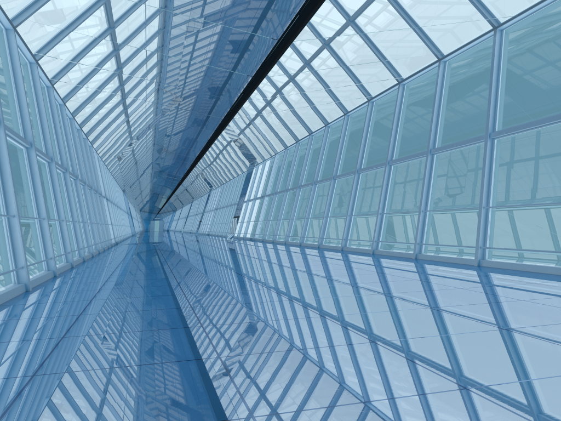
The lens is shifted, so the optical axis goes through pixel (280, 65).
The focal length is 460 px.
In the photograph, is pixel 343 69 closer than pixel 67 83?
Yes

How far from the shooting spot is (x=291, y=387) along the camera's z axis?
222 centimetres

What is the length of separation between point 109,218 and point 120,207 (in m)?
0.88

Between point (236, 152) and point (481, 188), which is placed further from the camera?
point (236, 152)

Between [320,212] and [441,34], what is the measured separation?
2563 cm

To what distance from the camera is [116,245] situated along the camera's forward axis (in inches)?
866

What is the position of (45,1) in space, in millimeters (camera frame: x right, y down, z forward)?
(-3837, -1054, 7581)

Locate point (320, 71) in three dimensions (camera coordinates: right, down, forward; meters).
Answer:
(0.85, 0.12, 9.87)

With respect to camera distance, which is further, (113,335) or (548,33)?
(548,33)

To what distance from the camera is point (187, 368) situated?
2.56 metres

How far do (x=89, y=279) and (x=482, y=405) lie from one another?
267 inches

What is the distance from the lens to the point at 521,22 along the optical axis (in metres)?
51.8

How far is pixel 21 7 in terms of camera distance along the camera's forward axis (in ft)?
26.2

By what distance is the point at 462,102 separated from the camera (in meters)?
45.4

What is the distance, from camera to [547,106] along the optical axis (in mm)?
48635

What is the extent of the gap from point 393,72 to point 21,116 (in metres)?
8.26

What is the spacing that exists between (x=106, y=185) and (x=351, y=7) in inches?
821

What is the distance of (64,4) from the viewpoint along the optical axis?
7.58 m

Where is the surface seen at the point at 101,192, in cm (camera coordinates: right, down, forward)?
(-817, 577, 2120)

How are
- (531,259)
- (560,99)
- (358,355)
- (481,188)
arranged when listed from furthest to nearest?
(560,99) → (531,259) → (481,188) → (358,355)

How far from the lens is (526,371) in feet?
7.78

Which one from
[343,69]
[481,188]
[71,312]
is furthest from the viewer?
[343,69]

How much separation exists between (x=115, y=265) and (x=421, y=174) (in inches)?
1292
